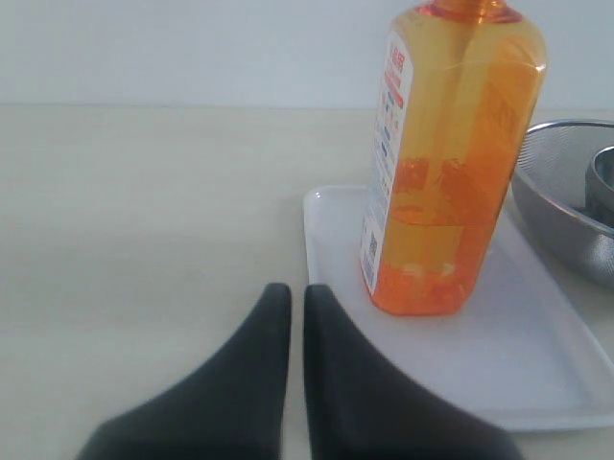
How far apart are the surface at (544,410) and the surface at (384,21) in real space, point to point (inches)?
18.8 inches
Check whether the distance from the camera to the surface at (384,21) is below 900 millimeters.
yep
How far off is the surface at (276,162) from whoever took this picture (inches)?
21.5 inches
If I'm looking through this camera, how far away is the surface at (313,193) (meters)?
0.475 meters
